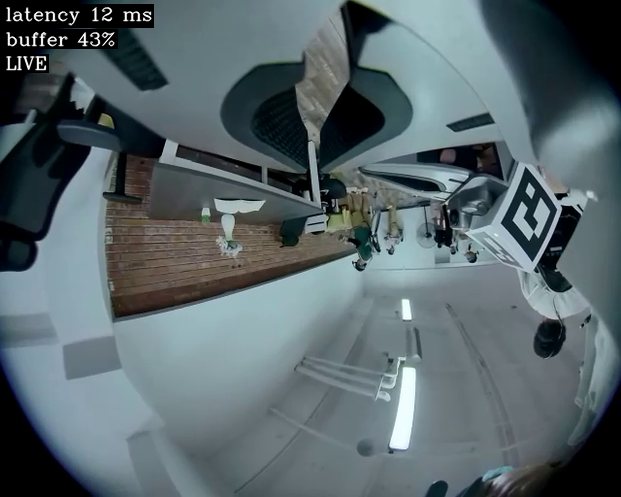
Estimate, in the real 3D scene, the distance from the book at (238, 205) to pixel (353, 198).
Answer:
Around 2.36 metres
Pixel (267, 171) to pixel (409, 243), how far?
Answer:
Around 4.32 metres
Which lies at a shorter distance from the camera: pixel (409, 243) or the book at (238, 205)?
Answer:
The book at (238, 205)
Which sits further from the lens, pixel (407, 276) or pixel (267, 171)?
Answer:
Pixel (407, 276)
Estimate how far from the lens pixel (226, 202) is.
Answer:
Around 0.76 metres
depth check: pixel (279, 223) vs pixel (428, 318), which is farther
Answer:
Pixel (428, 318)
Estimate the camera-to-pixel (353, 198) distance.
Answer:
Around 2.74 metres
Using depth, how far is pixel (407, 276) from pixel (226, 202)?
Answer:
Around 4.97 metres
